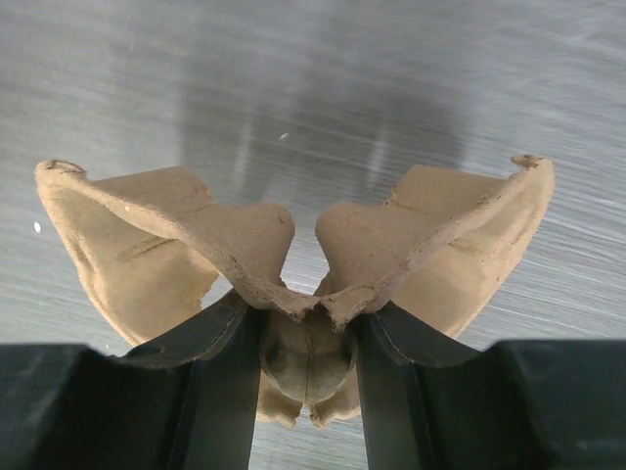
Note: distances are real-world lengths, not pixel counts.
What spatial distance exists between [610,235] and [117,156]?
298 millimetres

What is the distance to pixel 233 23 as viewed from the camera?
0.195 meters

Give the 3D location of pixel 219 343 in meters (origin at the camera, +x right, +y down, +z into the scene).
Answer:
(-0.020, 0.023, 0.081)

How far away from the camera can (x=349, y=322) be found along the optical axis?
0.119 meters

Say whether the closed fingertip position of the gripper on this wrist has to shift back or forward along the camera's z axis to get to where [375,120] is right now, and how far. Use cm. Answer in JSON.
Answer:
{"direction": "forward", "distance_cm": 6.1}

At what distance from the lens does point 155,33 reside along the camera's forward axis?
19.9 cm

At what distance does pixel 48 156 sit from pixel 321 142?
16.4 centimetres

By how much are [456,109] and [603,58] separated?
0.246 ft

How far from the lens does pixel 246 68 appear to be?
0.666 feet

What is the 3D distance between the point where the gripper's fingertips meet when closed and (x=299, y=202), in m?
0.089

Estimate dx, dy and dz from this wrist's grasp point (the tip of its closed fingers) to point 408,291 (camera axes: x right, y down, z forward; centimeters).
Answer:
(4.0, 0.4, 0.2)

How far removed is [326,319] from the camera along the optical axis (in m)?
0.117

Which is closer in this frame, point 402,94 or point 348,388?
point 348,388

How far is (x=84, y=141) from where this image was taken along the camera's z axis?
0.223 metres

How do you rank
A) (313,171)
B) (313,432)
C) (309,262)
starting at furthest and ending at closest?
1. (313,432)
2. (309,262)
3. (313,171)

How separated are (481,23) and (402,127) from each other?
0.062m

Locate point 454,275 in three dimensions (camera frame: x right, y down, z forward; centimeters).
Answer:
(5.5, 1.6, 15.1)

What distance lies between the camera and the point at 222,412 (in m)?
0.079

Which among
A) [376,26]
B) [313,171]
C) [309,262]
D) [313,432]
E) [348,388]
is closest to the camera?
[348,388]

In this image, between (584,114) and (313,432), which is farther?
(313,432)

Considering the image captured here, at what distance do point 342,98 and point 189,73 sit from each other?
0.084 m

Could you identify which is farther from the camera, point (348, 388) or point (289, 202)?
point (289, 202)

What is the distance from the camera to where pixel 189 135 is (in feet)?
0.716

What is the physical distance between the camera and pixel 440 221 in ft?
0.426

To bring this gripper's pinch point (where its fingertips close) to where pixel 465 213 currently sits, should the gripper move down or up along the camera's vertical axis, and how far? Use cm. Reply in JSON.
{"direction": "up", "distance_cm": 2.5}

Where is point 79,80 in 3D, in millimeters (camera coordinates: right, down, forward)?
(-130, -85, 210)
